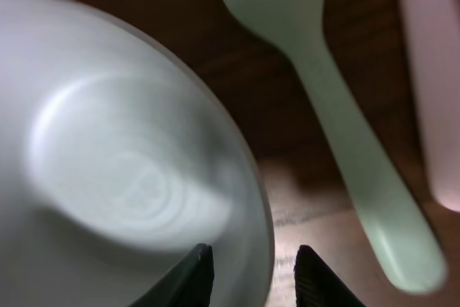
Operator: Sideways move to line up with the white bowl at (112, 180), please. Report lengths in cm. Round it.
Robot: Maybe 6 cm to the left.
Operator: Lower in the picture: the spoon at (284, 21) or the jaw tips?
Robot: In the picture, the jaw tips appear lower than the spoon at (284, 21).
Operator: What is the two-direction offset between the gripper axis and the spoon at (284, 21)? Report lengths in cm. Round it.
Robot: Shift 1 cm to the right and 7 cm up.
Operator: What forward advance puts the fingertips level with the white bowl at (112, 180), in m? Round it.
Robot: Around 0.03 m to go.
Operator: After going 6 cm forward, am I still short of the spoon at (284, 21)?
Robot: No
